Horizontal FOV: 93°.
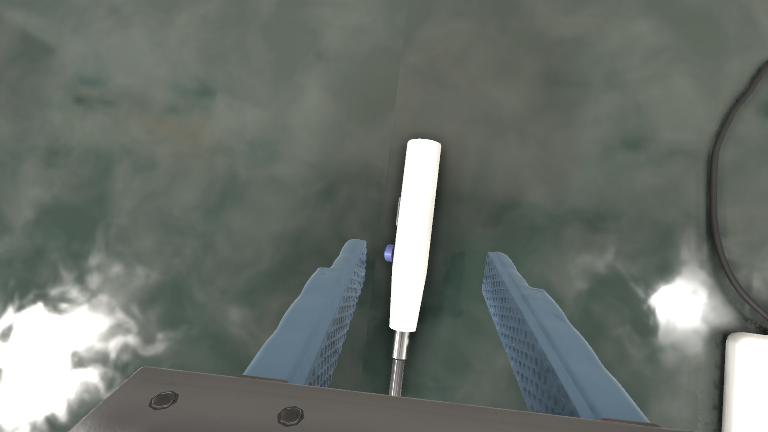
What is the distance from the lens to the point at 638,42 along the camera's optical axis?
27.3 centimetres

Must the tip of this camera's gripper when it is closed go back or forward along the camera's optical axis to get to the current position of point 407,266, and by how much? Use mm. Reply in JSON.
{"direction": "forward", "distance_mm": 39}

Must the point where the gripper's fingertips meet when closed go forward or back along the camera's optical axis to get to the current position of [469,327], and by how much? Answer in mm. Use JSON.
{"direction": "forward", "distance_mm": 56}

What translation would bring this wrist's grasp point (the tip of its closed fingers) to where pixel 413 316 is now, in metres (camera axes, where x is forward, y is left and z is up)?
(0.040, 0.003, -0.039)

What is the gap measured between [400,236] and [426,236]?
18 millimetres

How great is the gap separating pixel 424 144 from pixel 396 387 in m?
0.164

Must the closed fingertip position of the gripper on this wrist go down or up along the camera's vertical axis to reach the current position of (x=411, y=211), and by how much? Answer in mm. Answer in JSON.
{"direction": "up", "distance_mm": 31}

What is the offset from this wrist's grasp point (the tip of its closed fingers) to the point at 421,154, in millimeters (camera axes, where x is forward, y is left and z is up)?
(45, -3, 70)

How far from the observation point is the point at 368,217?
0.893 feet

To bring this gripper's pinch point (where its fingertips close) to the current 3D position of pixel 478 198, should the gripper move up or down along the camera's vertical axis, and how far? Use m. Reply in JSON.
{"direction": "up", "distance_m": 0.041}

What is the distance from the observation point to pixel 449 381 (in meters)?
0.259

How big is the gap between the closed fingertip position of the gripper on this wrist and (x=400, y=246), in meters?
0.045

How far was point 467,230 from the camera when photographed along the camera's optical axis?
26.7cm

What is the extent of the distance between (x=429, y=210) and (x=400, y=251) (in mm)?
34

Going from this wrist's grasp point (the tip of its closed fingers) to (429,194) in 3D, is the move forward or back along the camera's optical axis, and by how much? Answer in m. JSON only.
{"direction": "forward", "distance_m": 0.045}

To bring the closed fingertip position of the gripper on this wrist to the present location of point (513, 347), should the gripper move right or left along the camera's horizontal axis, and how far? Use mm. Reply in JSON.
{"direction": "right", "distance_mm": 27}

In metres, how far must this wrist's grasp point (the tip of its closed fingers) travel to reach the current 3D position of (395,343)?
0.073

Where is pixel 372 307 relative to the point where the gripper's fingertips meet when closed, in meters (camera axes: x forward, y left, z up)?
(0.061, 0.031, -0.038)

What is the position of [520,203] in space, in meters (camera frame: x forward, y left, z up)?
(0.267, -0.099, 0.009)

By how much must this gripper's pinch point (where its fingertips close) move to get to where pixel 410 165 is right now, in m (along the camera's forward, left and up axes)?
(0.047, 0.004, 0.063)
